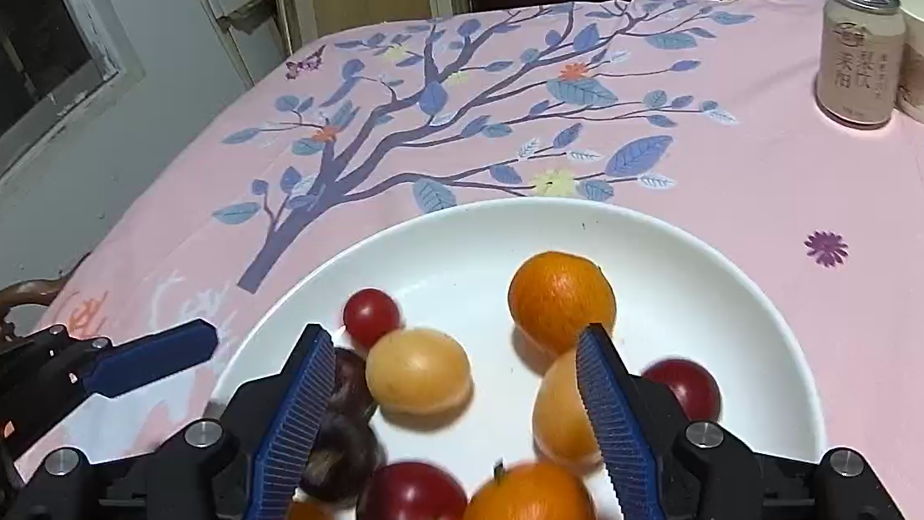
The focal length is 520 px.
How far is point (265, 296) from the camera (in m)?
0.312
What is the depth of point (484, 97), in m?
0.431
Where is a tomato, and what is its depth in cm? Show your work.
Location: (368, 315)
Opposite edges: (347, 331), (392, 299)
Size in pixels = sqrt((392 - 347)^2 + (331 - 299)^2) = 55 px
Real size: about 2.6 cm
Distance from the camera = focal length * real size / size in pixels = 520 * 2.6 / 55 = 24.6 cm
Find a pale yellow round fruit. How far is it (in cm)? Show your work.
Location: (419, 371)
Opposite edges: (366, 371), (470, 371)
Size in pixels = 470 - 366 = 104 px
Real size: about 4.3 cm
Distance from the camera = focal length * real size / size in pixels = 520 * 4.3 / 104 = 21.5 cm
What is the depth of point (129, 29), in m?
1.123
